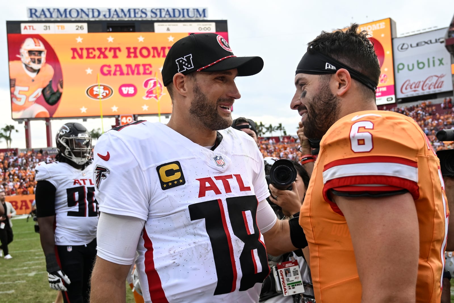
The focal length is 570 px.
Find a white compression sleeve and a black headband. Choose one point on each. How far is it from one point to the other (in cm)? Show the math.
White compression sleeve: at (118, 237), depth ≈ 159.6 cm
Black headband: at (329, 68), depth ≈ 160.4 cm
Difference in the image plane ≈ 75.5 cm
Depth difference = 160.4 - 159.6 = 0.8 cm
Distance = √(difference in the image plane² + depth difference²) = √(75.5² + 0.8²) = 75.5 cm
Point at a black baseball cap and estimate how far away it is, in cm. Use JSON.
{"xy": [205, 57], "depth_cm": 175.4}
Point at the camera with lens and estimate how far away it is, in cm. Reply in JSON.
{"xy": [279, 178], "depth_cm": 206.4}
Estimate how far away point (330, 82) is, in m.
1.598
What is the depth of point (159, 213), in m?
1.645
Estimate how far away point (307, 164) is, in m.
2.639
